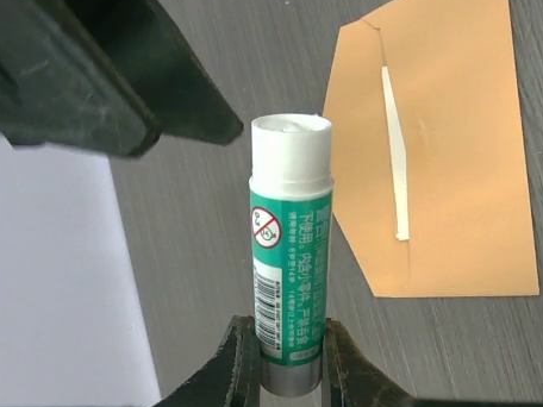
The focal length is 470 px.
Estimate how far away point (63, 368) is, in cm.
63.9
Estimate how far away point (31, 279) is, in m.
0.636
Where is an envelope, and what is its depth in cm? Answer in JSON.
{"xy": [434, 214], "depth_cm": 33.7}
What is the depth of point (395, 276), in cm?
36.8
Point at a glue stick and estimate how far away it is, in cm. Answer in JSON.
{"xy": [291, 182], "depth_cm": 9.9}
